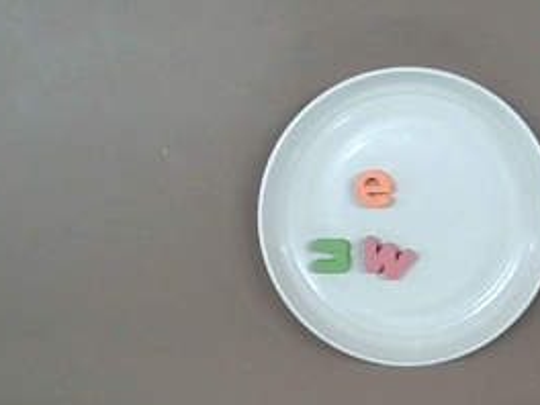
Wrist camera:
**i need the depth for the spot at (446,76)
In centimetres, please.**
50.7 cm.

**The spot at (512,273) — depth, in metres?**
0.521 m.

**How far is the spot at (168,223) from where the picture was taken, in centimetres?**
57.3 cm.

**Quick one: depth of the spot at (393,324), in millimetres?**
543 mm.

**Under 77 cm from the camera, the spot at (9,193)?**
Yes.

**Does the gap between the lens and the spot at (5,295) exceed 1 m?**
No.

